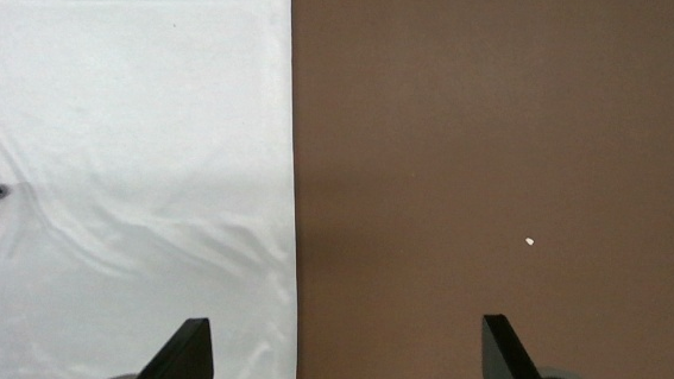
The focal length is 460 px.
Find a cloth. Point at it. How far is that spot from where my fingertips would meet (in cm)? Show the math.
Where the fingertips would meet: at (348, 321), depth: about 16.4 cm
Cloth: at (144, 157), depth: about 58.6 cm
Forward = object depth - fingertip depth = 58.6 - 16.4 = 42.2 cm
Right of the fingertips: about -28.9 cm
Down from the fingertips: about -5.5 cm
Straight-line distance = sqrt(forward^2 + right^2 + down^2) = sqrt(42.2^2 + (-28.9)^2 + (-5.5)^2) = 51.4 cm
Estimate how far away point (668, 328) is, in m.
0.60
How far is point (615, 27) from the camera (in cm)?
56.9
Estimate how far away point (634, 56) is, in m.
0.57
